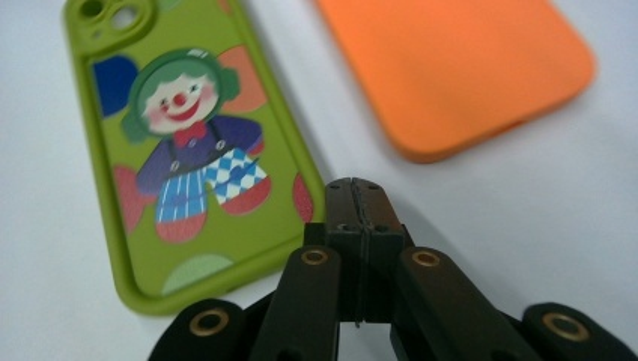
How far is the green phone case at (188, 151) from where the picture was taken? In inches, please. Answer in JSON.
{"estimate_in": 4.8}

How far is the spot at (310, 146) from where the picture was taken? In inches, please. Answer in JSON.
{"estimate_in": 5.0}

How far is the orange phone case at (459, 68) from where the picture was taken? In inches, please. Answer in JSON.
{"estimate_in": 4.5}

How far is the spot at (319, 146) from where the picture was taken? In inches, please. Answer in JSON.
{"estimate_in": 4.9}

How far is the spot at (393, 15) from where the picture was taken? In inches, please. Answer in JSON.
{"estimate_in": 4.9}

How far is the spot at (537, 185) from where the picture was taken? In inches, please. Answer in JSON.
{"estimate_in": 4.3}

